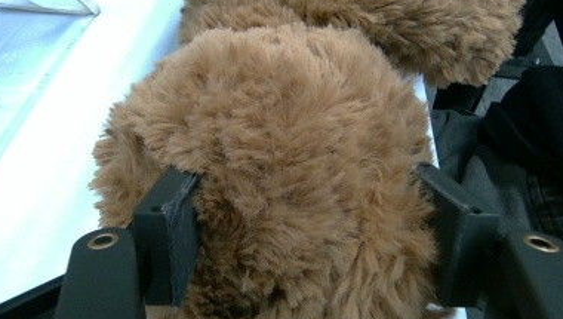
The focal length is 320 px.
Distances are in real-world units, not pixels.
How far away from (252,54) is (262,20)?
0.051 metres

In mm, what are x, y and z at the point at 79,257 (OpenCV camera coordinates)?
(-37, 18, 58)

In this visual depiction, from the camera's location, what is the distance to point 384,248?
77 millimetres

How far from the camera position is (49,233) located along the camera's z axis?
0.182 meters

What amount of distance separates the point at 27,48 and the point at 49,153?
12.1 cm

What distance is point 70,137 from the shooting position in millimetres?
218

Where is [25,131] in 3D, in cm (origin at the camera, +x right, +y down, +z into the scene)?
(-18.1, -2.0, 22.0)

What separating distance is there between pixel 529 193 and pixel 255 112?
26.8 cm

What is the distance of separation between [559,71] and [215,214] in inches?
13.85

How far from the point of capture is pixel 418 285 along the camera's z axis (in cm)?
7.7

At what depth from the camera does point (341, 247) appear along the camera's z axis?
0.078 meters

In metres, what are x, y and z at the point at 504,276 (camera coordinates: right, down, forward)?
(0.043, 0.023, 0.063)

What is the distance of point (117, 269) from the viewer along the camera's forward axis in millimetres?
56

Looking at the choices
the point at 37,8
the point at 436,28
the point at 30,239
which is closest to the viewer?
the point at 436,28

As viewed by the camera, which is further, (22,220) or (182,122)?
(22,220)

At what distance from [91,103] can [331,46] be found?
0.209 meters

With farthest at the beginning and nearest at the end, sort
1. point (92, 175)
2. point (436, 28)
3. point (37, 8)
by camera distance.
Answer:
point (37, 8) → point (92, 175) → point (436, 28)

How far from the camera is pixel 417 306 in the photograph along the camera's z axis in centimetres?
7.6

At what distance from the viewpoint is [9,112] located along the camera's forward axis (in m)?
0.228

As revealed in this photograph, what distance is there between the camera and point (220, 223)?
0.081 meters

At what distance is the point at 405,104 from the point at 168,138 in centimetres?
7.0

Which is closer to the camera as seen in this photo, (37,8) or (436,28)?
(436,28)
